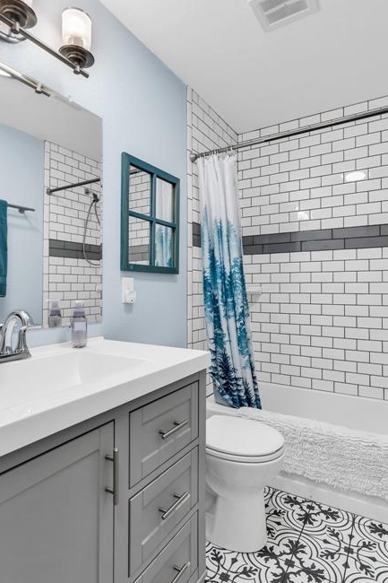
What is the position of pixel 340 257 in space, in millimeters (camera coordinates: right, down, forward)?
(1105, -259, 2659)

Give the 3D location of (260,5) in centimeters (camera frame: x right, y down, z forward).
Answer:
(32, -138, 164)

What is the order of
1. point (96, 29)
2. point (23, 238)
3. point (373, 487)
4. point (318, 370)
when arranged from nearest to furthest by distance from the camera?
point (23, 238) < point (96, 29) < point (373, 487) < point (318, 370)

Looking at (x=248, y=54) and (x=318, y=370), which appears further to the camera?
(x=318, y=370)

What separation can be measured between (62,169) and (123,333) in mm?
820

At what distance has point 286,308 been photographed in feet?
9.46

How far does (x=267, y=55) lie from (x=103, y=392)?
209cm

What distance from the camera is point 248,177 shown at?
3.02 m

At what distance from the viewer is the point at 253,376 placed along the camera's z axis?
8.00 feet

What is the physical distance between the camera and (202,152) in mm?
2477

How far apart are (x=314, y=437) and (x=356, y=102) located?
2330mm

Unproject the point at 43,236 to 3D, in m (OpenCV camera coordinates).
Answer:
(-0.60, -0.22, 1.39)

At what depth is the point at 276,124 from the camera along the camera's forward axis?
2.88 m

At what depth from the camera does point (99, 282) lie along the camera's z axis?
1.65 m

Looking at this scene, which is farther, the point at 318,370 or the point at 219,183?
the point at 318,370

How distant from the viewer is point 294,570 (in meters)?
1.57

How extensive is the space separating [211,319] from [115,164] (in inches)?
45.9

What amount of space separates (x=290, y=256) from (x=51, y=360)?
2.11 metres

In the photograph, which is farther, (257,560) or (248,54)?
(248,54)

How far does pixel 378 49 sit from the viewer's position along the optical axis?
196cm

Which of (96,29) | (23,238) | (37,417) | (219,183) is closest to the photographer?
(37,417)

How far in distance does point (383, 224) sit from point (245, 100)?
4.39 feet

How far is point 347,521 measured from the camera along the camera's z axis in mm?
1889
